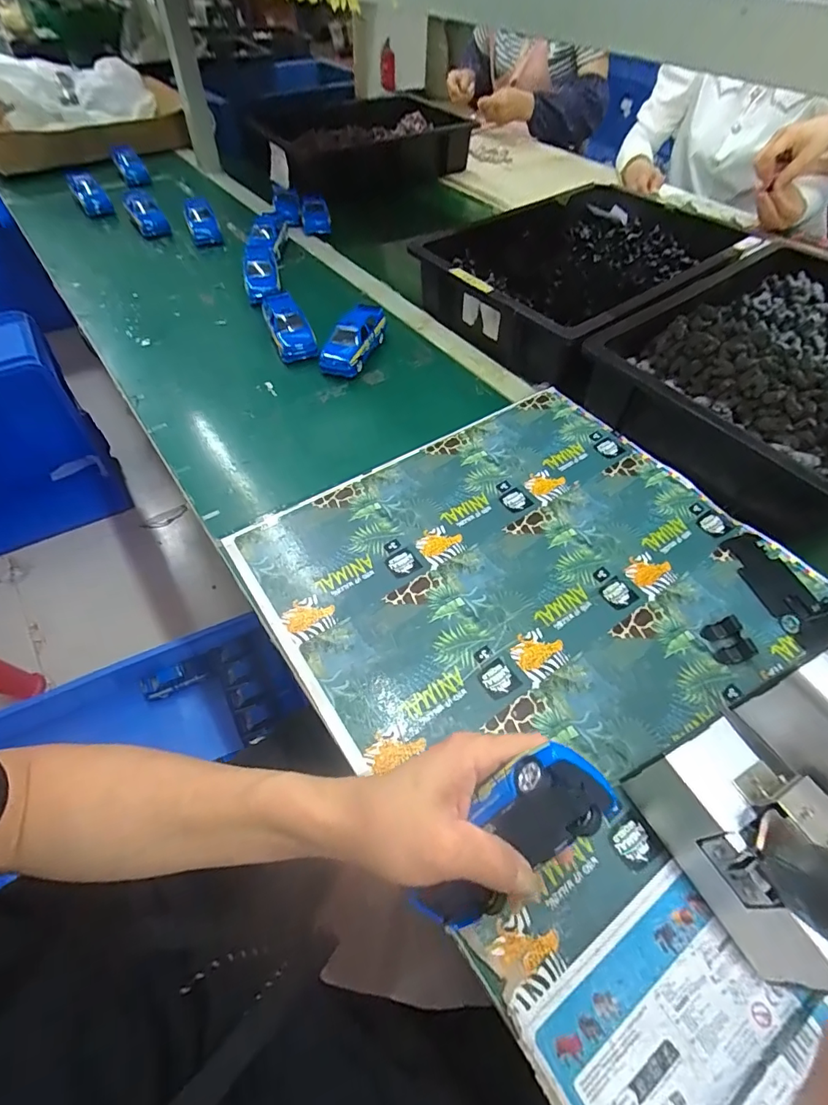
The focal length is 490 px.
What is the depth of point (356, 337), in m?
0.653
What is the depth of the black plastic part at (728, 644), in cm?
41.5
